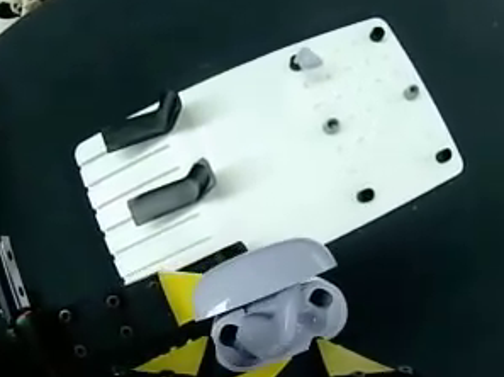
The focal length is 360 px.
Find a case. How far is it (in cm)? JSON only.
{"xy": [265, 289], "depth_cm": 10.3}
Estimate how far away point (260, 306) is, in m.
0.119
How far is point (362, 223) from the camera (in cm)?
27.2
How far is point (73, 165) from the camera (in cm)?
28.0
